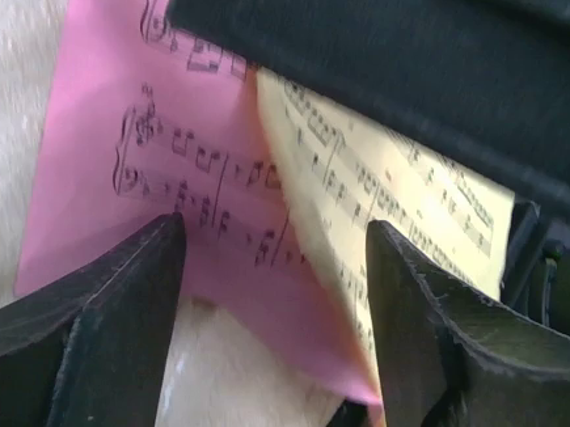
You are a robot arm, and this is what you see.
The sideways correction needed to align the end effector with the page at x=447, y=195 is 2.7 in to the right.
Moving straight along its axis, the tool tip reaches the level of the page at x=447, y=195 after 2.4 in.
